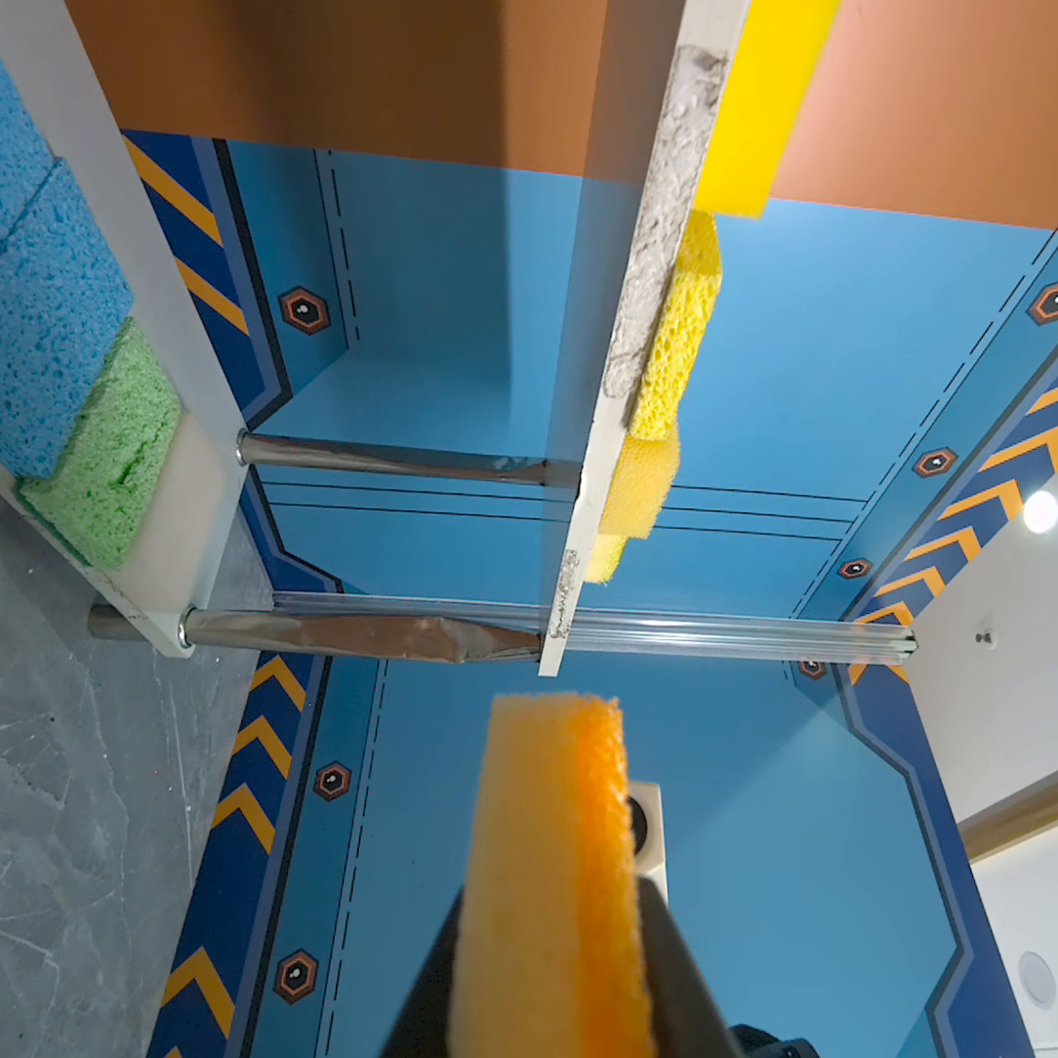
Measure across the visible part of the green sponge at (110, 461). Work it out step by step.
True span ≈ 11.4 cm
Opposite edges: (61, 538), (166, 376)
Span in the image = √((166 - 61)² + (538 - 376)²) = 193 px
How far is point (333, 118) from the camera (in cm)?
47.7
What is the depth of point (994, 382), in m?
0.659
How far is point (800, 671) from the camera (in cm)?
99.1
